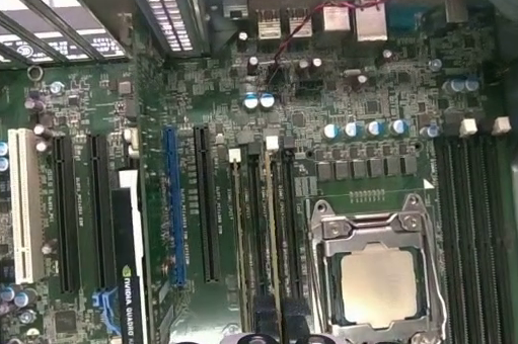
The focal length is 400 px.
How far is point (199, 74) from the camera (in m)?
0.241
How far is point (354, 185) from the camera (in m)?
0.239
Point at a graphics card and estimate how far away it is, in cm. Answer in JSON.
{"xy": [129, 256], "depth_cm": 16.6}
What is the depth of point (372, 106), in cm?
24.2
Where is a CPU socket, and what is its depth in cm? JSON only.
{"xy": [375, 282], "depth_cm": 23.2}
